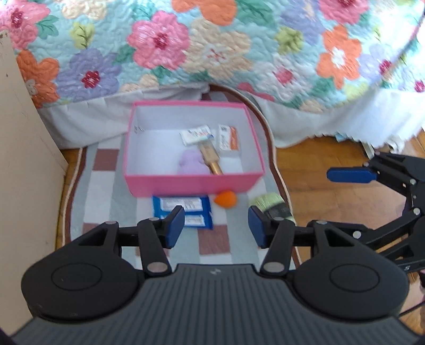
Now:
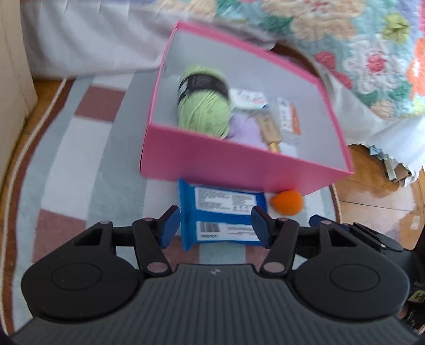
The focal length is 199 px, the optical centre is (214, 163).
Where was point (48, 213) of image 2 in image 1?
[88, 224]
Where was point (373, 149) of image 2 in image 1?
[339, 135]
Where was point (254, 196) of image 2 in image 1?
[199, 199]
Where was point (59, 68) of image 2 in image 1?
[75, 143]
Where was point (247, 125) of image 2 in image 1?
[192, 156]
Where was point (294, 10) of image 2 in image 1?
[205, 65]
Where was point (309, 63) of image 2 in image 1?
[236, 93]
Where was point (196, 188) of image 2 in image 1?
[161, 199]
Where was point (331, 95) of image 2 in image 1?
[260, 111]
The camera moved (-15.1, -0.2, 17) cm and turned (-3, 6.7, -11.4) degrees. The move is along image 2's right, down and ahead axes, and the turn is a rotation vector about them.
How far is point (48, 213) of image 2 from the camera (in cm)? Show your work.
Same point in image 1: (88, 224)
Lens distortion: too large to triangulate
Depth by eye ≈ 16.2 cm
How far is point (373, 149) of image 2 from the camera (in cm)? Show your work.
Same point in image 1: (339, 135)
Lens distortion: too large to triangulate
Depth by eye ≈ 54.3 cm
